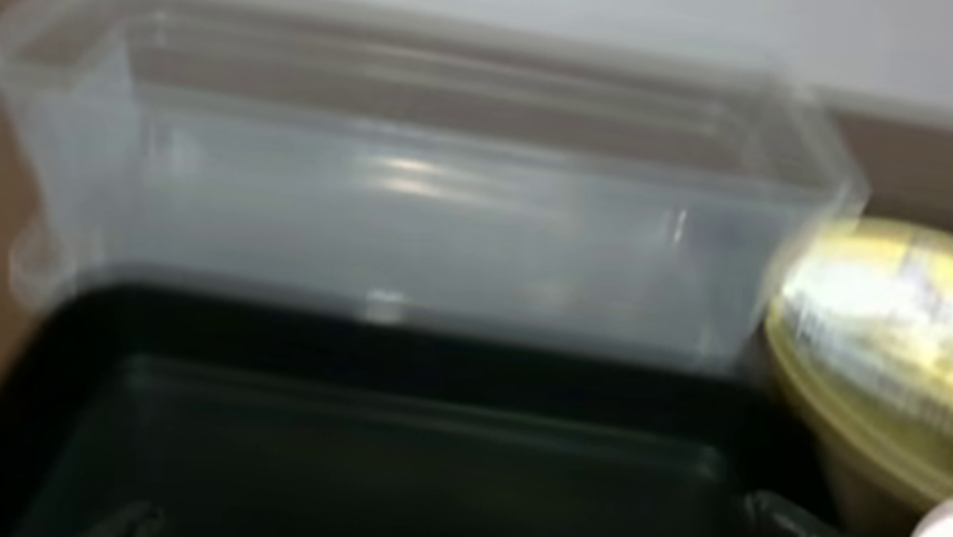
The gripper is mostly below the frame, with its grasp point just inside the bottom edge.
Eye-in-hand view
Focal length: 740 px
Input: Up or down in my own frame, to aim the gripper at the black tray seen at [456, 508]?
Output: Down.
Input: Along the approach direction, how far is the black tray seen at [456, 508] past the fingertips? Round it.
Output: 12 cm.
